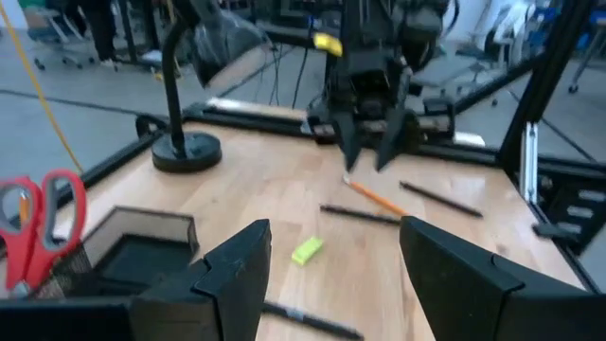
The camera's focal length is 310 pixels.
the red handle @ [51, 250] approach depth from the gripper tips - 12.4 cm.
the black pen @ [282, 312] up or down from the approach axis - Down.
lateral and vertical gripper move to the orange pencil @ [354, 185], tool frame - Right by 7.6 cm and down by 15.1 cm.
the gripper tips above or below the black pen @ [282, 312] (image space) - Above.
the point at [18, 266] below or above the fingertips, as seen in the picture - Below.
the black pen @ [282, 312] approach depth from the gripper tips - 16.1 cm.
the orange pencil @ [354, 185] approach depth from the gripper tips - 41.3 cm.
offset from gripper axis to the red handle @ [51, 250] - Left by 22.8 cm and down by 9.5 cm.
